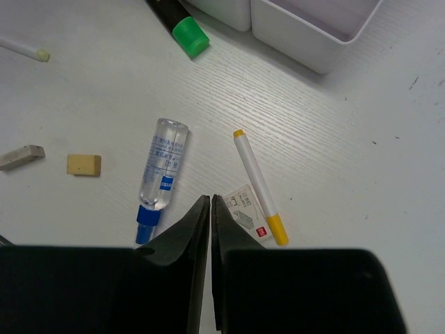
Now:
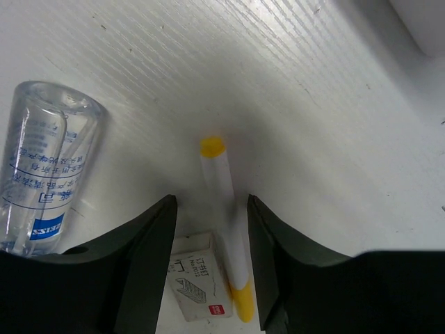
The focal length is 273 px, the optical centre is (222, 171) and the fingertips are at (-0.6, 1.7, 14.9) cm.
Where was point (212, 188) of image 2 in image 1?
[241, 152]
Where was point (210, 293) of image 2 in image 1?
[254, 218]
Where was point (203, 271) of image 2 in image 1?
[247, 202]
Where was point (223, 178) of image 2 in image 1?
[245, 147]
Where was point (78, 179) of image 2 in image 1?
[179, 159]
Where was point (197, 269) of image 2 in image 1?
[244, 201]
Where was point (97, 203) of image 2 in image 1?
[186, 182]
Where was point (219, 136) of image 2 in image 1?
[240, 129]
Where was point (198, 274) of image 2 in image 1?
[245, 205]
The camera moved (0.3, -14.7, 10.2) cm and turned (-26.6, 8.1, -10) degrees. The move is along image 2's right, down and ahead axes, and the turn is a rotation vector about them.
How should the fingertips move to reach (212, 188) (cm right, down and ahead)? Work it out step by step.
Match in image 1: (241, 152)
Lens distortion: small
Corrected for the turn = (241, 152) rotated by (26.6, -8.1, 10) degrees = (218, 11)
Disparity in y = 11 − 188 = -177 px
Pixels from centre = 11 − 171 = -160 px
Depth = (focal length × move down − pixels from centre × move ahead) ÷ disparity = (273 × (-14.7) − (-160) × 10.2) ÷ (-177) = (-4013.1 − (-1632)) ÷ (-177) = -2381.1 ÷ (-177) = 13.5 cm
Right of the camera = (x − centre x) × depth ÷ focal length = (212 − 222) × 13.5 ÷ 273 = -0.5 cm
Down from the camera = (y − centre y) × depth ÷ focal length = (188 − 171) × 13.5 ÷ 273 = 0.8 cm
From the fingertips = (right, down, depth) − fingertips = (-0.5, 0.8, 13.5) − (-0.6, 1.7, 14.9) = (0.1, -0.9, -1.4) cm
Is that point where the fingertips would close? maybe
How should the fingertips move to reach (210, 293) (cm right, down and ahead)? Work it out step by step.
Match in image 1: (254, 218)
Lens distortion: small
Corrected for the turn = (254, 218) rotated by (26.6, -8.1, 10) degrees = (218, 91)
Disparity in y = 91 − 293 = -202 px
Pixels from centre = 91 − 171 = -80 px
Depth = (focal length × move down − pixels from centre × move ahead) ÷ disparity = (273 × (-14.7) − (-80) × 10.2) ÷ (-202) = (-4013.1 − (-816)) ÷ (-202) = -3197.1 ÷ (-202) = 15.8 cm
Right of the camera = (x − centre x) × depth ÷ focal length = (210 − 222) × 15.8 ÷ 273 = -0.7 cm
Down from the camera = (y − centre y) × depth ÷ focal length = (293 − 171) × 15.8 ÷ 273 = 7.1 cm
From the fingertips = (right, down, depth) − fingertips = (-0.7, 7.1, 15.8) − (-0.6, 1.7, 14.9) = (-0.1, 5.4, 0.9) cm
Is that point where the fingertips would close? no
